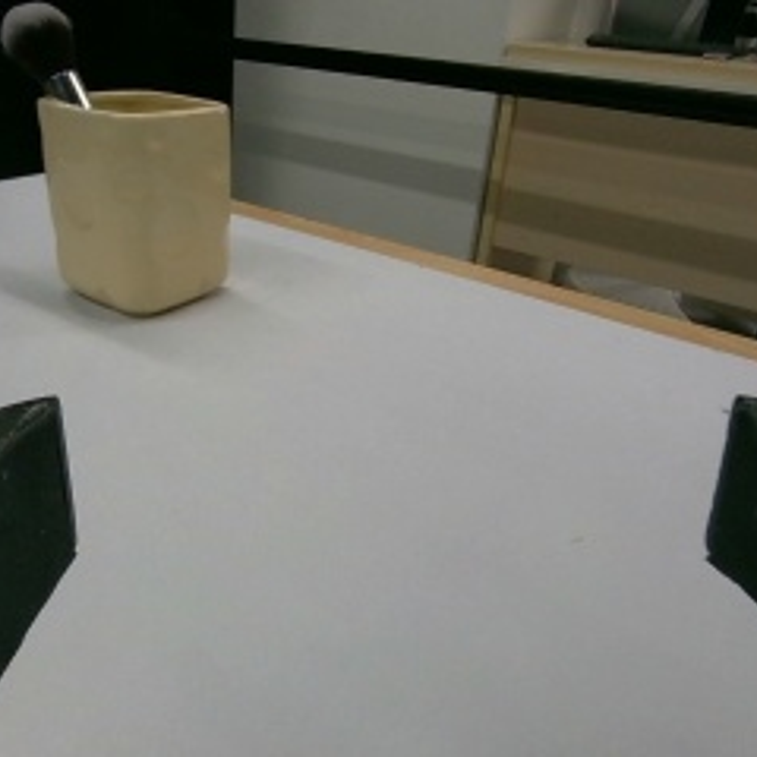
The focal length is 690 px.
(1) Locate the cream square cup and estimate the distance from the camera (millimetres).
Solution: (134, 200), 354 mm
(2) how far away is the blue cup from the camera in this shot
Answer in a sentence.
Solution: No blue cup in view, so I can't say.
